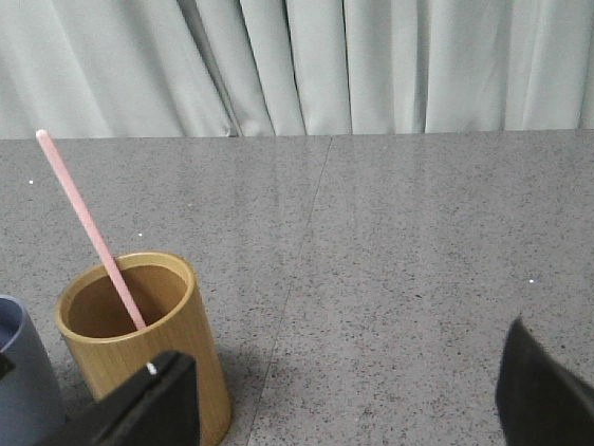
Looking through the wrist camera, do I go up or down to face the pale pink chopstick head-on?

up

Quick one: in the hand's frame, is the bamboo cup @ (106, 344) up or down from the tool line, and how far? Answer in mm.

79 down

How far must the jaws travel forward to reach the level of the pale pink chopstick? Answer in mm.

211

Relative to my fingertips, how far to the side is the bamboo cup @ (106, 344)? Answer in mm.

126 left

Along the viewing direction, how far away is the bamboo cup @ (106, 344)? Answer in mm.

282

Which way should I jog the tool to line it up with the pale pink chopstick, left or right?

left

